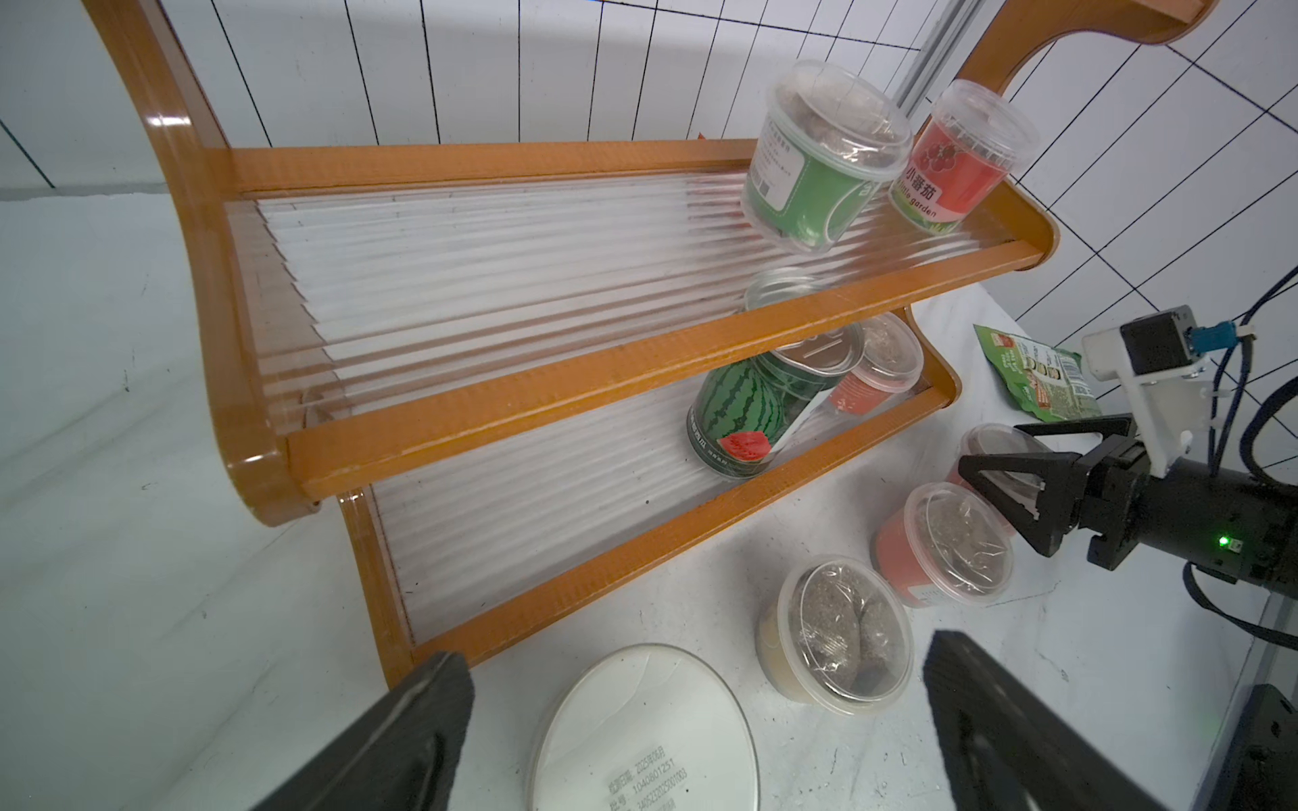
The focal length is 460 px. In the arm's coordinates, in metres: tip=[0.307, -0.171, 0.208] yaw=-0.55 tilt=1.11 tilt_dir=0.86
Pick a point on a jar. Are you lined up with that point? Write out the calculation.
Jar: pixel (643, 731)
Where the gripper would land if lowered straight down: (593, 702)
Error right in the picture ~ 0.019 m
Error up in the picture ~ -0.008 m
Picture right, in the arm's axes = (cos(yaw), sin(yaw)) = (cos(-0.55), sin(-0.55)) = (0.853, -0.523)
Picture up, in the arm's axes = (-sin(yaw), cos(yaw)) = (0.523, 0.853)
Move = error right * picture right + error up * picture up = 0.019 * (0.853, -0.523) + (-0.008) * (0.523, 0.853) = (0.012, -0.017) m
Goal = tip + move = (0.307, -0.171) + (0.012, -0.017) = (0.319, -0.188) m
Length of the move = sqrt(0.012**2 + (-0.017)**2) = 0.021 m
Lined up (within 0.02 m)? 0.021 >= 0.02, so no
